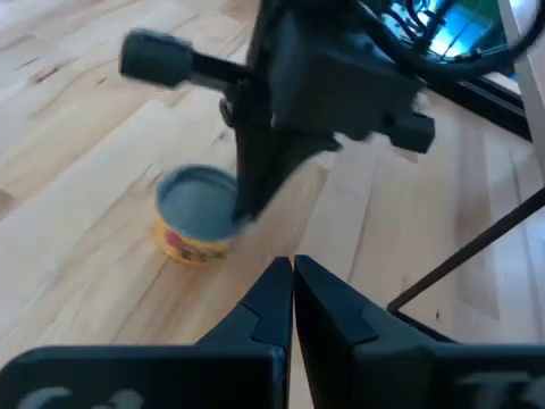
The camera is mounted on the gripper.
Assess if the spot at pixel (89, 139) is at a larger distance from the camera than the spot at pixel (519, 189). Answer yes or no. no
Distance of the small can at (194, 216) from the lens in inches? Round it. 9 inches.
How far does the camera sit from the spot at pixel (257, 234) in inches? Round it. 11 inches, roughly.
Distance of the small can at (194, 216) relative to the spot at pixel (421, 119) in inches? Round it. It's about 6 inches.
